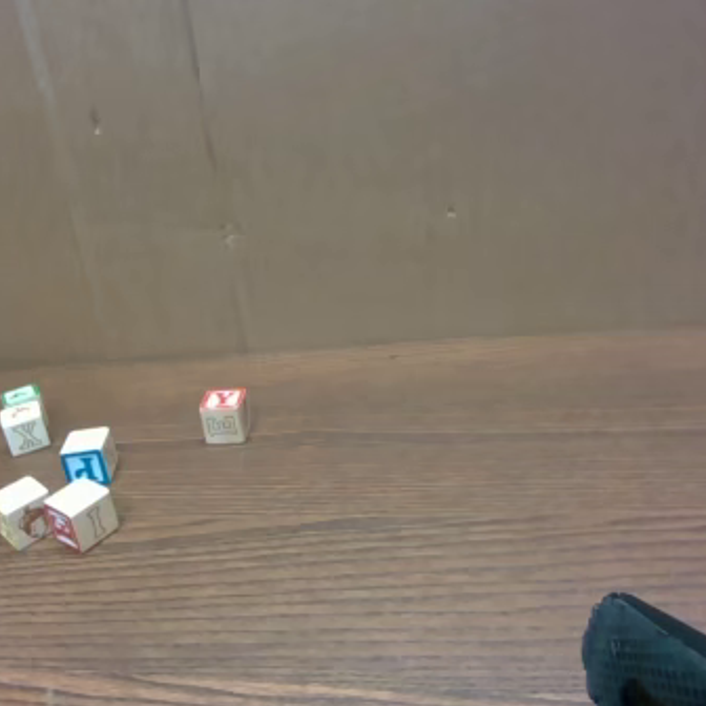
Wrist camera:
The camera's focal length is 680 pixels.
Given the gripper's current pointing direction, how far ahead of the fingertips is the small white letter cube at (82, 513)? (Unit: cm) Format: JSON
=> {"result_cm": 26.6}
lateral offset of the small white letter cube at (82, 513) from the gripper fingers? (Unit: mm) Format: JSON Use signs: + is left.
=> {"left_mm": 109}
